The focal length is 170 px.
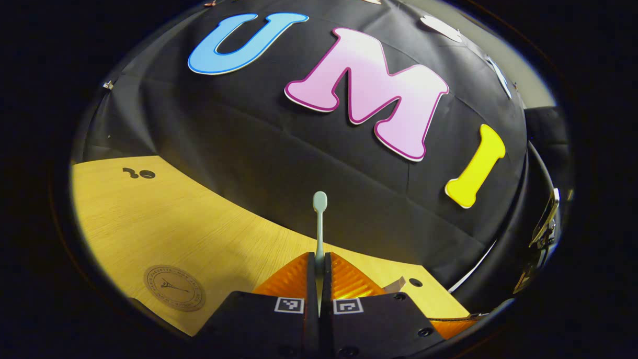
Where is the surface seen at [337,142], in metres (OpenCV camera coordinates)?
(0.040, -0.090, 0.348)

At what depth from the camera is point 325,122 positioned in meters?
0.333

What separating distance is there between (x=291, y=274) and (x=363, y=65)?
43.0 centimetres

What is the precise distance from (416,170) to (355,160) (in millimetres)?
159

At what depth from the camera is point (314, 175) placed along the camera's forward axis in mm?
377

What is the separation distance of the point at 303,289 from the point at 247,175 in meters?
0.362

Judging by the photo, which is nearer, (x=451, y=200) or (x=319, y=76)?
(x=319, y=76)

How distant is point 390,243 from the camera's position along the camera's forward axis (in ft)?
1.439

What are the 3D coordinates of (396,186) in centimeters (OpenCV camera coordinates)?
(19.0, 1.9, 37.8)

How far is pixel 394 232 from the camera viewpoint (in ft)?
1.385

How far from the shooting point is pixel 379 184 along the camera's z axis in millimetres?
377

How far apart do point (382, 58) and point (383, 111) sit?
0.166 meters

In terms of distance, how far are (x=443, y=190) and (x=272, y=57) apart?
588mm

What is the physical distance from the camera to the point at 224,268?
0.216m

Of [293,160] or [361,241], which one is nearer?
[293,160]

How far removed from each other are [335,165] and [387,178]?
129mm

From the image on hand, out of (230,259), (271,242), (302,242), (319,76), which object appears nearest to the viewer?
(230,259)

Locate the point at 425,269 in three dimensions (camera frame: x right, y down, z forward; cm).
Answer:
(43.7, 42.0, 48.6)

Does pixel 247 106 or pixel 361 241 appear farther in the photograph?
pixel 361 241

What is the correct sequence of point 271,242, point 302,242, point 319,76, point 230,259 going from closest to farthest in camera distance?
point 230,259
point 319,76
point 271,242
point 302,242

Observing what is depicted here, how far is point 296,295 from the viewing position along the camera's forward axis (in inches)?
2.81

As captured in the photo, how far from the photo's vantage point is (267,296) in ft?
0.205

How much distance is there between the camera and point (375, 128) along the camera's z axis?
13.15 inches
